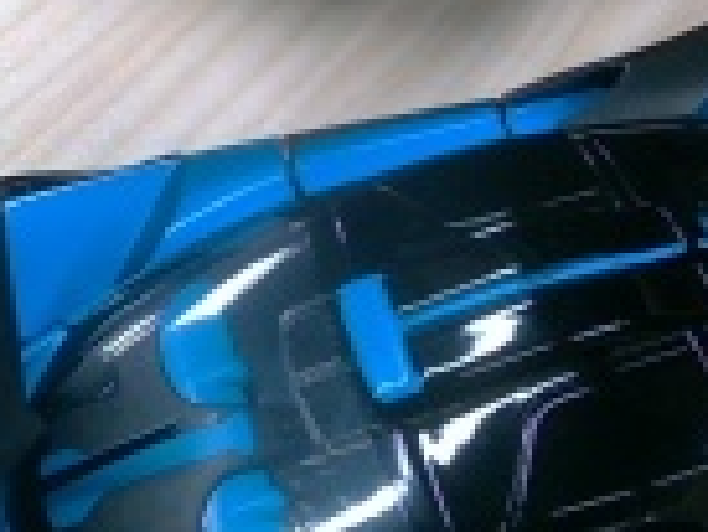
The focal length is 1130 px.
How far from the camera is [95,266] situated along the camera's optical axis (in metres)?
0.109

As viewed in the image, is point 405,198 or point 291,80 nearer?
point 405,198

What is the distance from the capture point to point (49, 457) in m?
0.098

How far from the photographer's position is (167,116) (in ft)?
0.493

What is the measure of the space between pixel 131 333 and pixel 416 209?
0.094ft

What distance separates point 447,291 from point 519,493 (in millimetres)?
17

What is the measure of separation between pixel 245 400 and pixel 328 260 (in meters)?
0.014

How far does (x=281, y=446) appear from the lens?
0.312 ft

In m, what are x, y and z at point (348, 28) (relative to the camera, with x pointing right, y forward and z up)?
(-0.001, 0.160, 0.034)

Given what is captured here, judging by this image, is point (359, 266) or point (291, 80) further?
point (291, 80)

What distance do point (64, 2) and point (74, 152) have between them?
0.028 meters

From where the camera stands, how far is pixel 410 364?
0.092 metres

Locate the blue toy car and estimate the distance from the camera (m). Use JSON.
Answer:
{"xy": [452, 446], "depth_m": 0.091}

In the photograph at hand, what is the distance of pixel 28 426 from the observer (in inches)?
4.02

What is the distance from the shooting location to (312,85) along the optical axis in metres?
0.154

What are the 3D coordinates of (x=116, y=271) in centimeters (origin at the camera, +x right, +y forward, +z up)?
(-2.3, 10.9, 0.0)

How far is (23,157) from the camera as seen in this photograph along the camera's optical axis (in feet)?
0.477
